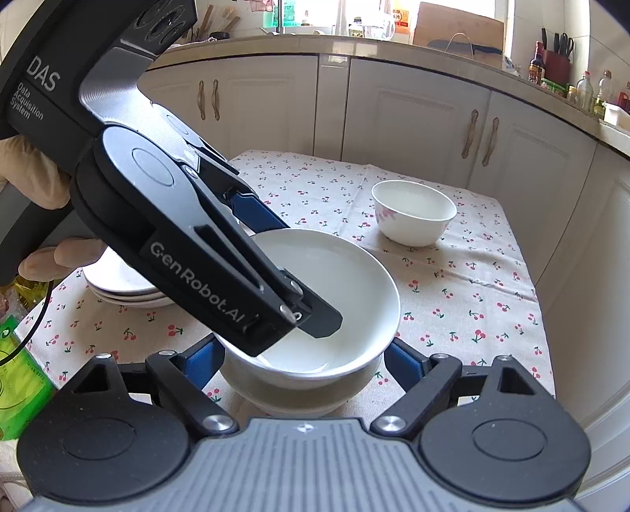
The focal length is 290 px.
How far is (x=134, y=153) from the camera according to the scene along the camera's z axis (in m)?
0.066

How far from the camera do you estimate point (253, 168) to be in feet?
1.750

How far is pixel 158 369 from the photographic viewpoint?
8.0 cm

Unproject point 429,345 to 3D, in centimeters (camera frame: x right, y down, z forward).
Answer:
(10.9, 6.7, 23.6)

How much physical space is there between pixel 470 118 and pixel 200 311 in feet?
2.651

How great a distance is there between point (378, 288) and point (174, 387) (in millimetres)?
126

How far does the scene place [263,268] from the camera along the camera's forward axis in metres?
0.098

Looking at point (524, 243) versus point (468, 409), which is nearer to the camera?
point (468, 409)

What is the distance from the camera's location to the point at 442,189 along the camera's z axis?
499mm

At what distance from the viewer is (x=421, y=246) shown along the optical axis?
1.150ft

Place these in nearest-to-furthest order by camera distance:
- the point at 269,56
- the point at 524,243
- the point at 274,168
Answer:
the point at 274,168 < the point at 269,56 < the point at 524,243

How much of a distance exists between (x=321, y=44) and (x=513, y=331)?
740 millimetres

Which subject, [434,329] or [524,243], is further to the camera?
[524,243]

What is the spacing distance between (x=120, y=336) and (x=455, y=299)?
0.336 m

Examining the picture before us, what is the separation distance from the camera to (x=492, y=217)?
433 mm

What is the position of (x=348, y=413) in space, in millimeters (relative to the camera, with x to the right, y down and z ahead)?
(31, 102, 190)

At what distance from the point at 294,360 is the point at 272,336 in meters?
0.095

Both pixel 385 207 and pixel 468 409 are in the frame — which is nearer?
pixel 468 409

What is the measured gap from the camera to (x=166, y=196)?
6.9cm

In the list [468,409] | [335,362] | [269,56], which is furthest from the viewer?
[269,56]

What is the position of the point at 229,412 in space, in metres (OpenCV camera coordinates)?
(-0.053, 0.100, 0.185)

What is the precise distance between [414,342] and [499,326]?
10.4 cm

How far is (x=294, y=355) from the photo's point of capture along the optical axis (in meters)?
0.178
